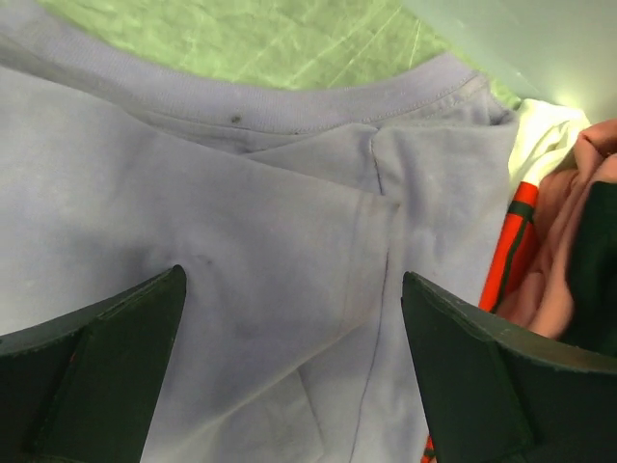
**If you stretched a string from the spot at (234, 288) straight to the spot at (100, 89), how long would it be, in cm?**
9.3 cm

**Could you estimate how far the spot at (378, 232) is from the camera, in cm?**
17.8 cm

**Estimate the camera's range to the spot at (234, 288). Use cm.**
15.5 cm

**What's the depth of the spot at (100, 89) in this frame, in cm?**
14.4 cm

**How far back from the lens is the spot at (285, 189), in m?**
0.162 m

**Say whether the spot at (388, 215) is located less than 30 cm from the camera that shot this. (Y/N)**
Y

